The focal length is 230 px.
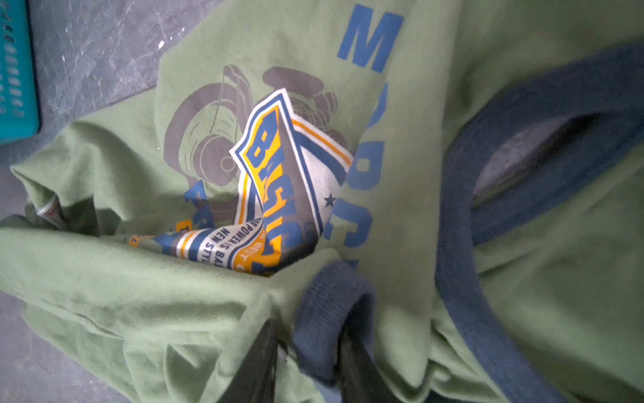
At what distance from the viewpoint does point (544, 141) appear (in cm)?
10.0

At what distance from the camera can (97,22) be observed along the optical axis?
0.215 metres

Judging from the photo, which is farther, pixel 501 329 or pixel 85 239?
pixel 85 239

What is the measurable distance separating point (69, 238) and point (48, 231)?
0.111 ft

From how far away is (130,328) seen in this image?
17.6cm

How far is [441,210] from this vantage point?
0.114 meters

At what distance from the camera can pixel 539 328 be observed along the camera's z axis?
106 mm

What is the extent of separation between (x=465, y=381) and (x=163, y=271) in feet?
0.607

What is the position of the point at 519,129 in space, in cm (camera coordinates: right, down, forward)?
(9.5, -3.0, 10.1)

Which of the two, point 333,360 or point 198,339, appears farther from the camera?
point 198,339

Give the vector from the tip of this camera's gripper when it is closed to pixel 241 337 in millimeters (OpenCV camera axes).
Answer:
(-28, 4, 2)

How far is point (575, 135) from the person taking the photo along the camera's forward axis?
0.316ft

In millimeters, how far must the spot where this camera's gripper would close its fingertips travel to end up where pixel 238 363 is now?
32

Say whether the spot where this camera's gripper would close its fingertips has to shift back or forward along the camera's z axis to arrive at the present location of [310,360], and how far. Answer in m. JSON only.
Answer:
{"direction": "back", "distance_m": 0.017}

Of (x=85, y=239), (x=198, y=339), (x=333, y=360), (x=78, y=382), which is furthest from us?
(x=78, y=382)

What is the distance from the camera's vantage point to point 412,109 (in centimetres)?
10.9

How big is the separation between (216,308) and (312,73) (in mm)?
146

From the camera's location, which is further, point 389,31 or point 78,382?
point 78,382

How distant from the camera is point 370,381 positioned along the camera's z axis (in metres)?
0.061

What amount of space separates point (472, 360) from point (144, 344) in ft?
0.830

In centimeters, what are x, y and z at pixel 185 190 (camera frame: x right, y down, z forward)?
(-10.1, -0.8, 18.5)

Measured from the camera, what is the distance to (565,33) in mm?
94

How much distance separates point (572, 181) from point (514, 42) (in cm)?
6.2

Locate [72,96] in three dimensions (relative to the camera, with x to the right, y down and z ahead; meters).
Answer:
(-0.252, -0.105, 0.241)

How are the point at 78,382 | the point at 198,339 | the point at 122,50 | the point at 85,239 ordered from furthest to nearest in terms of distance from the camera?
the point at 78,382, the point at 122,50, the point at 85,239, the point at 198,339

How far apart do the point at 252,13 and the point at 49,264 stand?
0.254 m

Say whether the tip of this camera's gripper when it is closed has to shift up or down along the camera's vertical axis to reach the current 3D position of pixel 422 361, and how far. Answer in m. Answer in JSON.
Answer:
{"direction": "down", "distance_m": 0.020}
